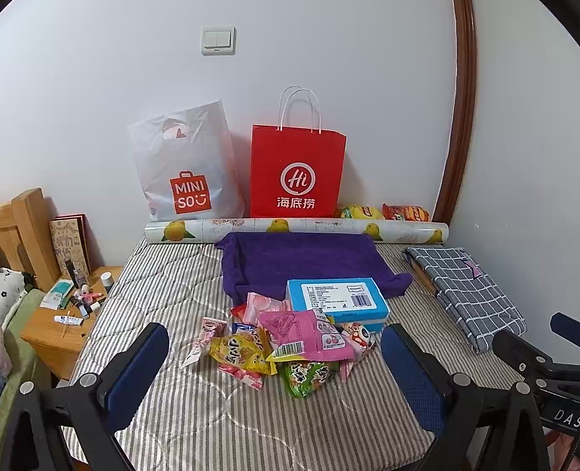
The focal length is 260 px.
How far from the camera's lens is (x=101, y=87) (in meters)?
0.490

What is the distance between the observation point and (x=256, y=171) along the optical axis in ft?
1.929

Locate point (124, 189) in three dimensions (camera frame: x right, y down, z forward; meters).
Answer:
(-0.498, -0.147, 0.648)

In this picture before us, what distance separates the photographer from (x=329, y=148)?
0.586m

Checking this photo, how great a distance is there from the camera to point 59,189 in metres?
0.586

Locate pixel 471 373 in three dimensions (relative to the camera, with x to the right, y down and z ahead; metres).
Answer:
(0.322, 0.230, 0.313)

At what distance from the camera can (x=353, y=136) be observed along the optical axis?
2.303ft

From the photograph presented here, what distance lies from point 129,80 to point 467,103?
1059 mm

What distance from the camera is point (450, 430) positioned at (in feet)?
0.139

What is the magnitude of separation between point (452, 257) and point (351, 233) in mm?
299

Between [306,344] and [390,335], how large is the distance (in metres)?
0.199

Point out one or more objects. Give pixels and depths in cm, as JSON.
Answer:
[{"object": "white MINISO bag", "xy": [185, 162], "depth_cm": 51.6}, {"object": "yellow packet", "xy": [239, 353], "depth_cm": 27.3}, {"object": "lemon-print roll", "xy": [296, 230], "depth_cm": 61.4}, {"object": "cluttered nightstand", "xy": [63, 321], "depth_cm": 47.2}, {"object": "pink packet", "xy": [304, 333], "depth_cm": 28.3}, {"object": "blue box", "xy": [337, 297], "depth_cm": 38.6}]

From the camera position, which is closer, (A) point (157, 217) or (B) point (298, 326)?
(B) point (298, 326)

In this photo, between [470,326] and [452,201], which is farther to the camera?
[452,201]

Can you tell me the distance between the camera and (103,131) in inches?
21.81

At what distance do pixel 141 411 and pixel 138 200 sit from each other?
0.621 meters

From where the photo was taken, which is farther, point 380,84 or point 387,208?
point 387,208

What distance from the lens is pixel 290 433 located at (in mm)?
238
